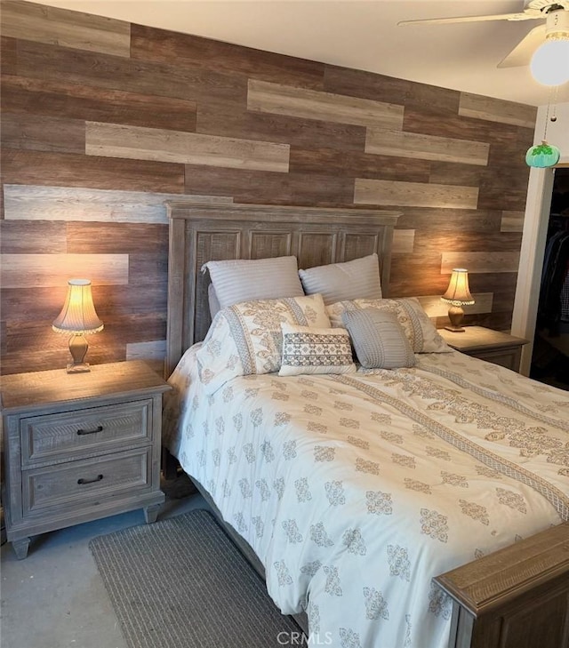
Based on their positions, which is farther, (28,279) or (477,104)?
(477,104)

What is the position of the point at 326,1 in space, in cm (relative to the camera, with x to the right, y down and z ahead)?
(18, -138, 245)

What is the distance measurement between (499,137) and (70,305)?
3.29m

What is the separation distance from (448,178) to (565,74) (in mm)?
2067

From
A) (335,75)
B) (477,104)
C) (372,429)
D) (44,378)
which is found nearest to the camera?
(372,429)

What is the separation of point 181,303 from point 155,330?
0.21 meters

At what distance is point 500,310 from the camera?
15.0 feet

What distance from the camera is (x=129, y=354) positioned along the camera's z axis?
306 cm

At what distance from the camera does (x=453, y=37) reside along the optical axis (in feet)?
9.16

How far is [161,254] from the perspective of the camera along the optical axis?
305cm

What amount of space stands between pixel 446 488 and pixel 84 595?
1.51 meters

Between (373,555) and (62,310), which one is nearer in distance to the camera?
(373,555)

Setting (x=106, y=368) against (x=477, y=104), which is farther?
(x=477, y=104)

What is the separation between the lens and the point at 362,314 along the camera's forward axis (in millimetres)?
2975

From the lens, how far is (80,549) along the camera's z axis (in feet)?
8.41

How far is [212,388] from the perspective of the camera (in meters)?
2.64

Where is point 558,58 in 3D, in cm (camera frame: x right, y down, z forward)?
(94, -92, 197)

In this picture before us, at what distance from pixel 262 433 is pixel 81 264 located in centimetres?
132

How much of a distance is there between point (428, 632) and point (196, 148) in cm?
248

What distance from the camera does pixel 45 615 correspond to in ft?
7.06

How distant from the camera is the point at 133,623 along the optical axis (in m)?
2.13

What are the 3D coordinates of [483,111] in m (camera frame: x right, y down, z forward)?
(1.42, -1.51, 4.08)

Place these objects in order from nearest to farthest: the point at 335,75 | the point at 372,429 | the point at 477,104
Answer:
the point at 372,429 → the point at 335,75 → the point at 477,104
